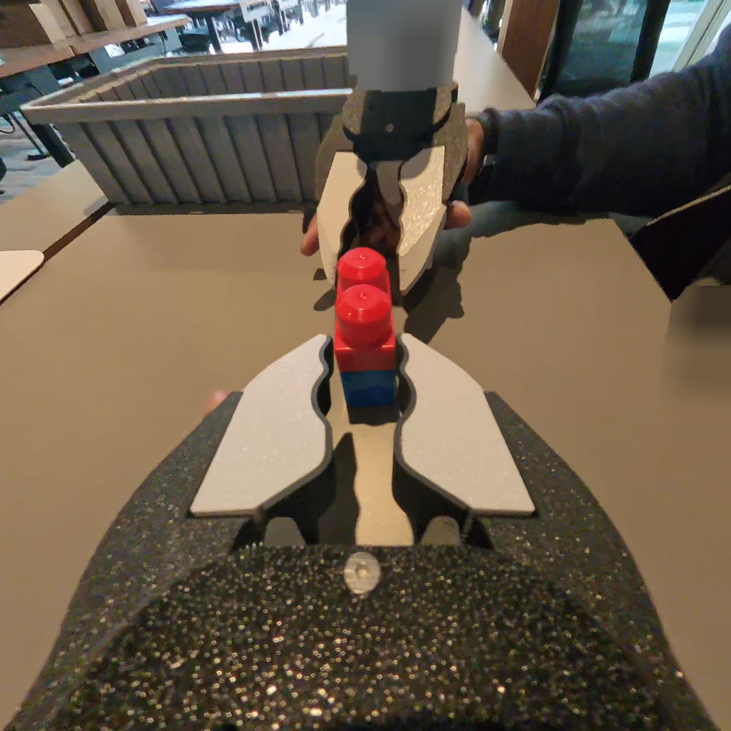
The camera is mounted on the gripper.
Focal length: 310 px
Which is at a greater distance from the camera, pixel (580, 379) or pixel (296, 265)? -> pixel (296, 265)
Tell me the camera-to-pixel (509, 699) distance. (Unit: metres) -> about 0.038m
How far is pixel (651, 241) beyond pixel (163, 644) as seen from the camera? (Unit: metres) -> about 0.270m
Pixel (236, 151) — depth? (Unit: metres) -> about 0.335m
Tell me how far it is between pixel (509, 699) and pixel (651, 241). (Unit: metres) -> about 0.422m
